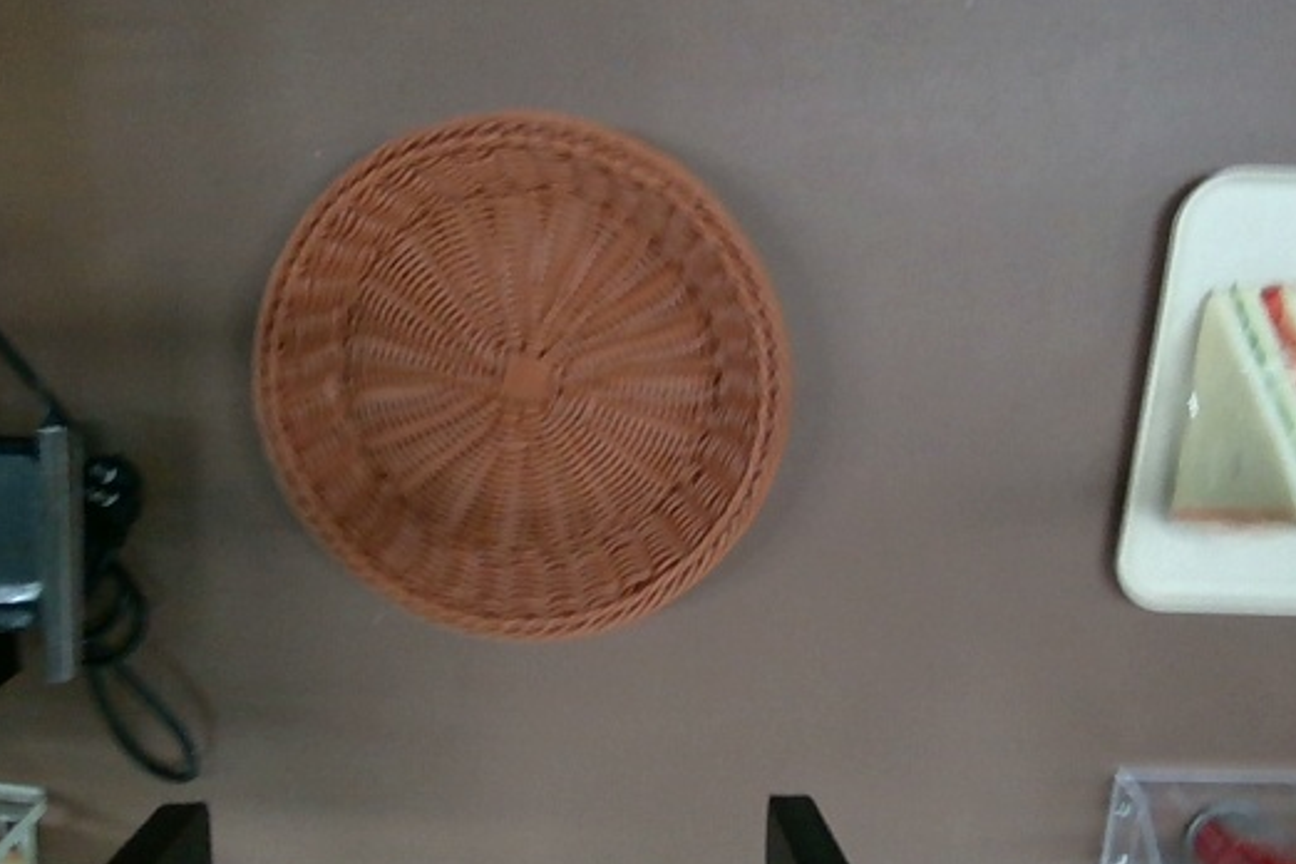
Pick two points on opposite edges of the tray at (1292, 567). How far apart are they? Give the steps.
Real size ≈ 27.4 cm
Edges: (1266, 167), (1266, 614)
Apparent size = 614 − 167 = 447 px
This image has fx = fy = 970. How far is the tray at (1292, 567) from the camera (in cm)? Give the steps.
Distance = focal length × real size ÷ apparent size = 970 × 27.4 ÷ 447 = 59.5 cm
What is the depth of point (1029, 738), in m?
0.632
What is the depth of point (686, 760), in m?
0.640
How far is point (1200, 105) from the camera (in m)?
0.534
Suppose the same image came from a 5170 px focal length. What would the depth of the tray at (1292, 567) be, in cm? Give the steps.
Distance = focal length × real size ÷ apparent size = 5170 × 27.4 ÷ 447 = 316.9 cm
